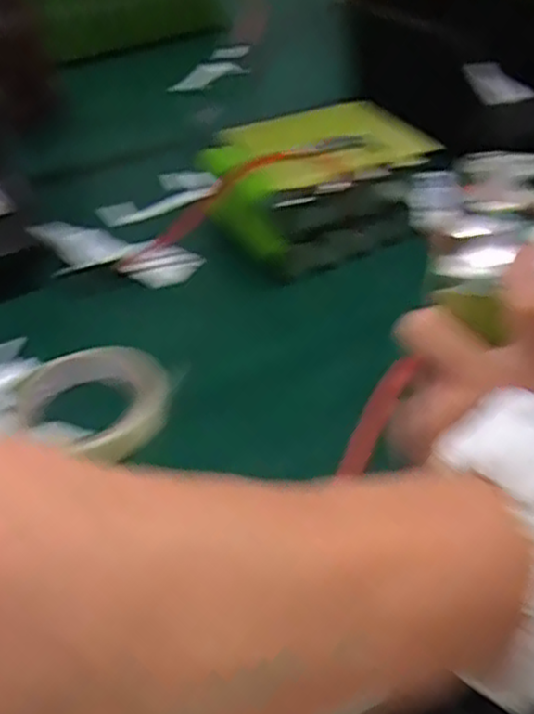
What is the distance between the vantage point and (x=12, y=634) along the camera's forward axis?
123 mm

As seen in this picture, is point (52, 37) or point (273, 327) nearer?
point (273, 327)

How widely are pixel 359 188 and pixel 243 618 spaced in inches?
18.28

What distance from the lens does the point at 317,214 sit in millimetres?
561

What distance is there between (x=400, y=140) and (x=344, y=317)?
0.173 m

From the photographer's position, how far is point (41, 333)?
566 millimetres

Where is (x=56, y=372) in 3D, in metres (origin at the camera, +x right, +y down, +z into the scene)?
(-0.140, 0.010, 0.492)

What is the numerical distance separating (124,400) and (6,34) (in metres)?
0.494

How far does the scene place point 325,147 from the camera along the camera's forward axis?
573mm

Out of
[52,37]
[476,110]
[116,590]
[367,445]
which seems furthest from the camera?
[52,37]

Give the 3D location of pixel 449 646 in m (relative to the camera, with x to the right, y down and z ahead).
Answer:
(0.036, 0.057, 0.144)

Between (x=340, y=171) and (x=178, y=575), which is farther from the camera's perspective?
(x=340, y=171)

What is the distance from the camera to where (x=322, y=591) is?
140 millimetres

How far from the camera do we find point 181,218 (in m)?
0.647

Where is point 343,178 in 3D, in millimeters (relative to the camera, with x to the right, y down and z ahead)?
(59, -136, 556)

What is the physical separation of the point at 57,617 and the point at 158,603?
0.017 m

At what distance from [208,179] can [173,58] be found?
36.4cm

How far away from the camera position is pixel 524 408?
0.180 metres

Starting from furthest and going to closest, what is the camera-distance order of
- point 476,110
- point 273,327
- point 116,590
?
point 476,110, point 273,327, point 116,590

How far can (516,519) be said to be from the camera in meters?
0.158

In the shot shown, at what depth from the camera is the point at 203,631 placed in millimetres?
131

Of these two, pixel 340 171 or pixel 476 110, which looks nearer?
pixel 340 171
